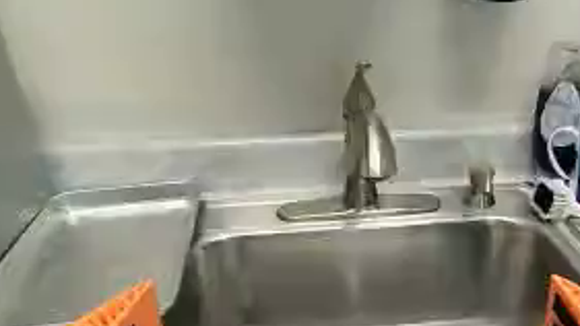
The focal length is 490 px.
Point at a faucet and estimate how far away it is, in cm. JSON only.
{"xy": [368, 159], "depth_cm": 53.4}
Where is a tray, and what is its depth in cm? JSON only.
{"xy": [93, 242], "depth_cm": 72.3}
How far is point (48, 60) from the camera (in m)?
0.73
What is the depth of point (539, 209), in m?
0.75
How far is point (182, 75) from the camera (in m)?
0.77
